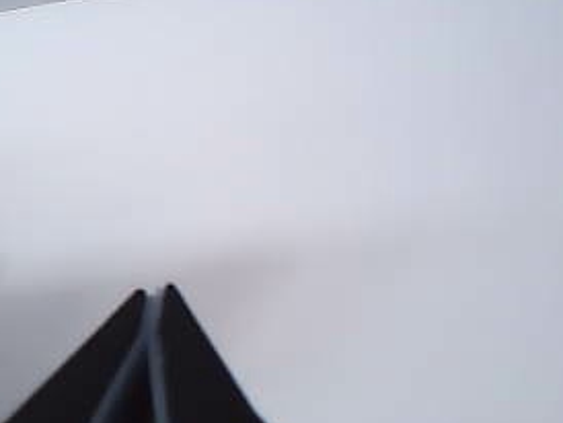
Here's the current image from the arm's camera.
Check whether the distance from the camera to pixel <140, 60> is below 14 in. no
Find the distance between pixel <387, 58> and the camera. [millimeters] 407 mm
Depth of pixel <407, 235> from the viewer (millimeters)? 316 mm
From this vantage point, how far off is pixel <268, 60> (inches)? 16.8 in
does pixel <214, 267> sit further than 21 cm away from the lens yes
